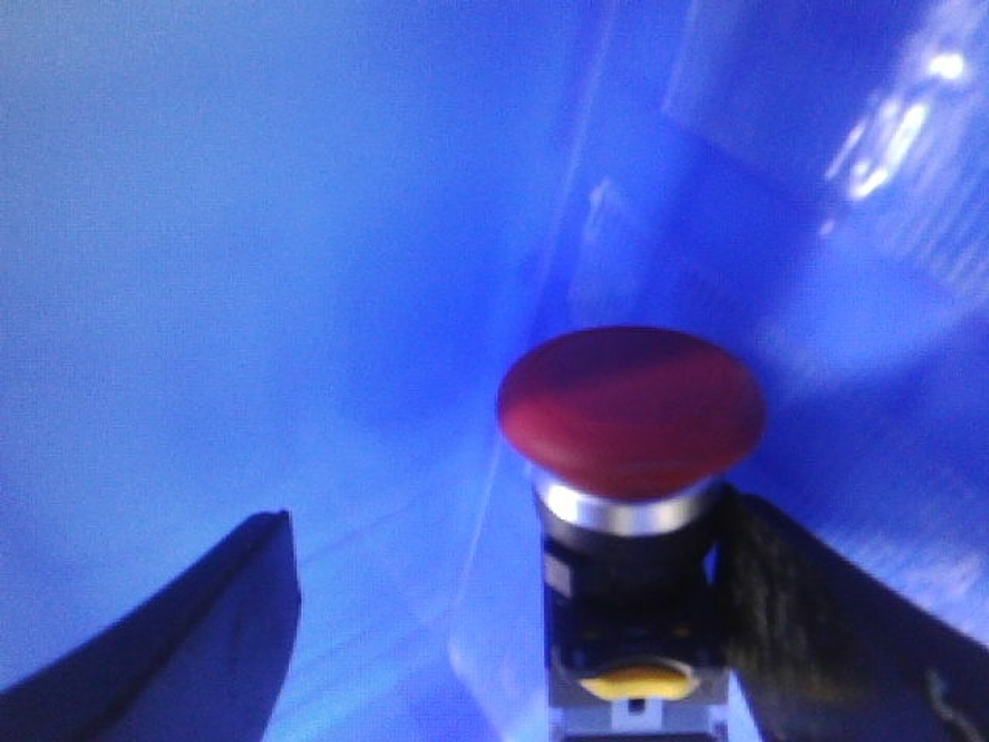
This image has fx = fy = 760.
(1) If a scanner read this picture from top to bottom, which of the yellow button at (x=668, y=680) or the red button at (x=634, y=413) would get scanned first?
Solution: The red button.
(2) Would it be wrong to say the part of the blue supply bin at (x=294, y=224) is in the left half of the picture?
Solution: No.
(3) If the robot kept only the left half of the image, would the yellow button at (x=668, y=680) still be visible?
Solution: No.
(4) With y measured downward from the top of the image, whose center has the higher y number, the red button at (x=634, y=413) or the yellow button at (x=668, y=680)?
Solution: The yellow button.
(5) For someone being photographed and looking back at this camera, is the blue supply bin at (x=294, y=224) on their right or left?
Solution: Right.
